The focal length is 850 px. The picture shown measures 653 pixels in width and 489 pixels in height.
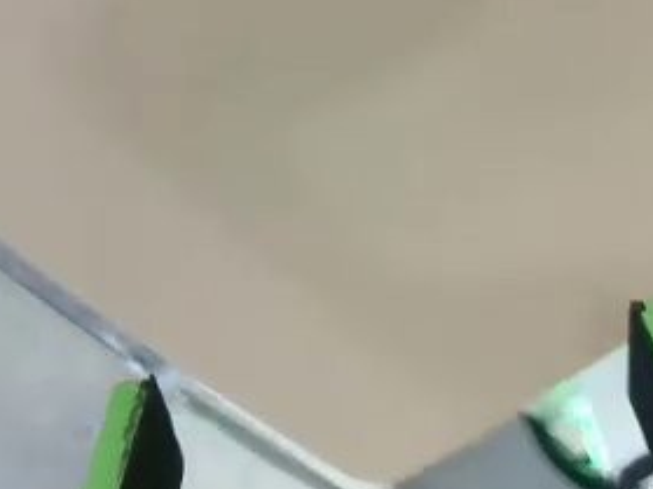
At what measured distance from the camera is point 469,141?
1.538 feet

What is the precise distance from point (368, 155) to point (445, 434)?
0.820ft

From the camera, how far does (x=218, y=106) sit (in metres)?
0.453

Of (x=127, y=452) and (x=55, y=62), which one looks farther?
(x=55, y=62)

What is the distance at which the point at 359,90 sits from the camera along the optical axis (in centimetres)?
44.8

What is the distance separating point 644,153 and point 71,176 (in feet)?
1.104

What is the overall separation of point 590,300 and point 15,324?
59.31 inches

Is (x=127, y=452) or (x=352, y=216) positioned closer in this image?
(x=127, y=452)

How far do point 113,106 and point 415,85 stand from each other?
6.51 inches

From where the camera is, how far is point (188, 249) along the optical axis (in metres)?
0.513

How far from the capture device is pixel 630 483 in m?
0.632

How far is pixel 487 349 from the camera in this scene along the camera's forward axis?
0.568m

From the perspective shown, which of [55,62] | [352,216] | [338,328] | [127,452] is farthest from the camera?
[338,328]

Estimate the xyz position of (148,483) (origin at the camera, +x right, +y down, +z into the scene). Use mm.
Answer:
(-25, 35, 117)

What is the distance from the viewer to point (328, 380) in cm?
58.5

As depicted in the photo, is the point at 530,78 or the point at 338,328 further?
the point at 338,328

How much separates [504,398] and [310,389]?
0.139 m

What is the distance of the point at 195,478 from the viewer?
1723 millimetres

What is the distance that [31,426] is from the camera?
1.989m

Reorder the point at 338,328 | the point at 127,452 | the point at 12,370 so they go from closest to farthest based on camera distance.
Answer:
the point at 127,452, the point at 338,328, the point at 12,370

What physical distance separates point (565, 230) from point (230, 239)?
0.204 meters

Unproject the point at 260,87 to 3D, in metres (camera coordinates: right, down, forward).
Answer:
(-0.035, -0.083, 0.447)

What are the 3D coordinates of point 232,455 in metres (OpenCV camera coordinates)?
(-0.201, 0.471, 1.847)
